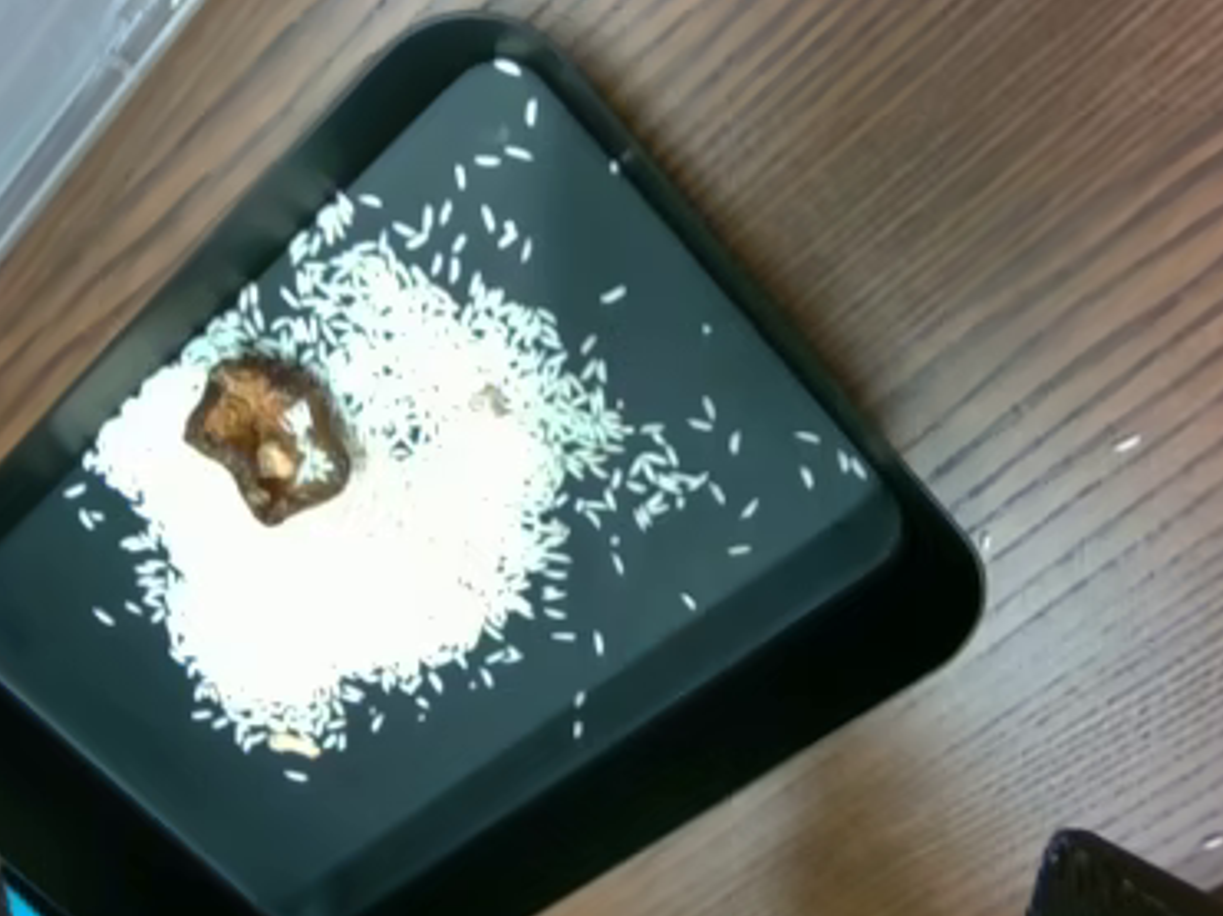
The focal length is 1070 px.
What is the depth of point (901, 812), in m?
0.319
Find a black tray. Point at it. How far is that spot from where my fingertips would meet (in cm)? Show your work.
Where the fingertips would meet: at (509, 886), depth ~ 9.5 cm
Black tray: at (281, 894), depth ~ 35.9 cm
Ahead = object depth - fingertip depth = 35.9 - 9.5 = 26.4 cm
Right of the fingertips ~ -7.7 cm
Down from the fingertips ~ 10.0 cm
Distance = sqrt(ahead**2 + right**2 + down**2) = sqrt(26.4**2 + (-7.7)**2 + 10.0**2) = 29.3 cm
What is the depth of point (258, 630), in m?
0.317
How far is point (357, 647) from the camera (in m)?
0.315
